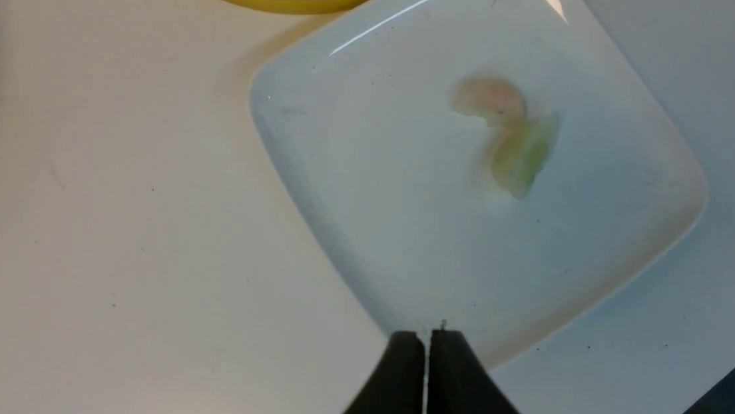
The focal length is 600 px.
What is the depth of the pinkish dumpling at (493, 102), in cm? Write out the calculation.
Real size: about 4.7 cm
Edges: (454, 91), (524, 111)
Apparent size = sqrt((524 - 454)^2 + (111 - 91)^2) = 73 px
Depth = focal length * real size / apparent size = 600 * 4.7 / 73 = 38.6 cm
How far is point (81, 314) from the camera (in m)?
0.338
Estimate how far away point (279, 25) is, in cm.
38.8
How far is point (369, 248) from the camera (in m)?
0.362
